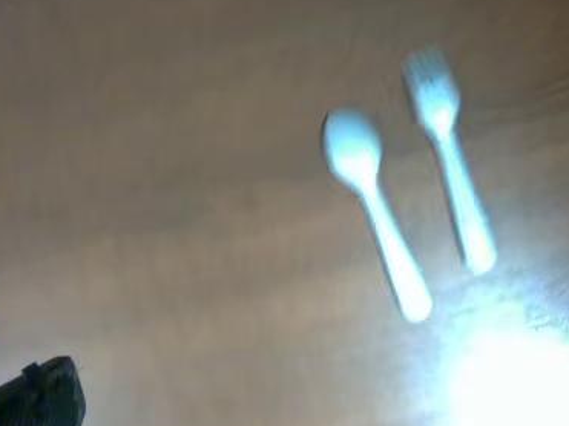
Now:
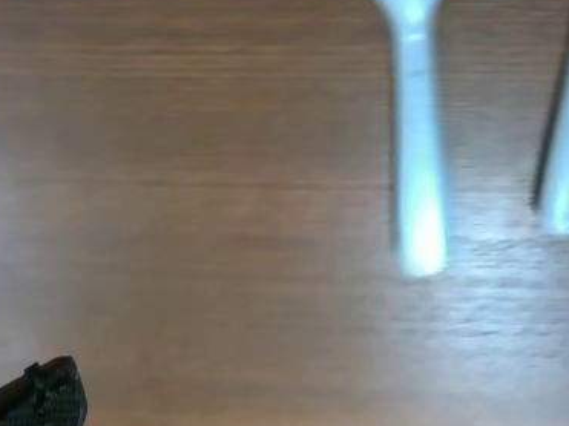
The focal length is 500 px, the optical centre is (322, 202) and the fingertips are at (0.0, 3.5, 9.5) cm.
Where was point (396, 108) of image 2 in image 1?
[373, 230]
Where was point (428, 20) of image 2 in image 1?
[376, 184]
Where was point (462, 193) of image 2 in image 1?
[425, 266]
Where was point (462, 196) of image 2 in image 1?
[426, 268]
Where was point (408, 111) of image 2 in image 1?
[381, 230]
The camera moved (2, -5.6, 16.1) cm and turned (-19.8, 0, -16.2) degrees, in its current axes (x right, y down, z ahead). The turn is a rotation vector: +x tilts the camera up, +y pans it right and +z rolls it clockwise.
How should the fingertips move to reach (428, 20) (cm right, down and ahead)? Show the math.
In image 1: (376, 184)
Lens distortion: small, but there's too little parallax to triangulate reliably
Depth by eye: about 16.1 cm
Right of the camera = (x - centre x) * depth / focal length = (428 - 322) * 16.1 / 500 = 3.4 cm
Down from the camera = (y - centre y) * depth / focal length = (20 - 202) * 16.1 / 500 = -5.9 cm
From the fingertips = (right, down, depth) - fingertips = (3.4, -5.9, 16.1) - (0.0, 3.5, 9.5) = (3.4, -9.4, 6.6) cm
Between the fingers? no
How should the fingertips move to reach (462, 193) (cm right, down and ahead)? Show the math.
In image 1: (425, 266)
Lens distortion: small
Corrected for the turn = (425, 266) rotated by (19.8, 0, 16.2) degrees = (428, 120)
Shift in y = 120 - 193 = -73 px
Pixels from centre = 120 - 202 = -82 px
Depth = (focal length * move down - pixels from centre * move ahead) / shift = (500 * (-5.6) - (-82) * 16.1) / (-73) = (-2800 - (-1320.2)) / (-73) = -1479.8 / (-73) = 20.3 cm
Right of the camera = (x - centre x) * depth / focal length = (462 - 322) * 20.3 / 500 = 5.7 cm
Down from the camera = (y - centre y) * depth / focal length = (193 - 202) * 20.3 / 500 = -0.4 cm
From the fingertips = (right, down, depth) - fingertips = (5.7, -0.4, 20.3) - (0.0, 3.5, 9.5) = (5.7, -3.9, 10.8) cm
Between the fingers? no
